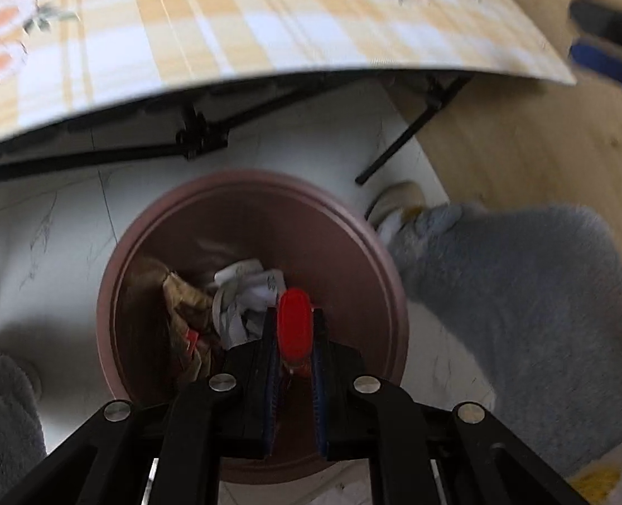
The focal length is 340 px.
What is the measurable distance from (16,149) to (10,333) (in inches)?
21.44

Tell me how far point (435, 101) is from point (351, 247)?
332mm

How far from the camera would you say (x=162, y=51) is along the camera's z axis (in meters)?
0.111

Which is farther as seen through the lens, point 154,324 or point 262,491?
point 262,491

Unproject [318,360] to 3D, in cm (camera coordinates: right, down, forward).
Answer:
(0.2, 3.1, 9.6)

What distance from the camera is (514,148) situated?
666 millimetres

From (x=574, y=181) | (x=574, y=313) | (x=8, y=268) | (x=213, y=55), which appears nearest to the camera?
(x=213, y=55)

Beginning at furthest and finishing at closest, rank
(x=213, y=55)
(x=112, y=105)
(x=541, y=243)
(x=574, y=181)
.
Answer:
(x=574, y=181) → (x=541, y=243) → (x=213, y=55) → (x=112, y=105)

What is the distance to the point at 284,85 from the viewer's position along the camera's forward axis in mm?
141

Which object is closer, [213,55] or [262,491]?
[213,55]

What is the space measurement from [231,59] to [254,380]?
120 mm

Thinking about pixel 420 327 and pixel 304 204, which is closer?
pixel 304 204

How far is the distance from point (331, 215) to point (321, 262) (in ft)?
0.266

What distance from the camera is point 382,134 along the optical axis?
85.2 centimetres

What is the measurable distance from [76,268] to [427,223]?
0.571 m

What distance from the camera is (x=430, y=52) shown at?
0.622 ft

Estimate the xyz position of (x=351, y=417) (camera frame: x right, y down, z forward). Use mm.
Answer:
(10, 40, 75)

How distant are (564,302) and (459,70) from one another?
0.714 feet

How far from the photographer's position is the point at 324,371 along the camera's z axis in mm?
91

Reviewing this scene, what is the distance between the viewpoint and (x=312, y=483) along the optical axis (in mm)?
543

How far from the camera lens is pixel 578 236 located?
268mm

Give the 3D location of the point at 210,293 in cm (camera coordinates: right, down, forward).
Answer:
(-12.9, 5.4, 42.9)

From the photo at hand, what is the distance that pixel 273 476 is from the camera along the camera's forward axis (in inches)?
8.71
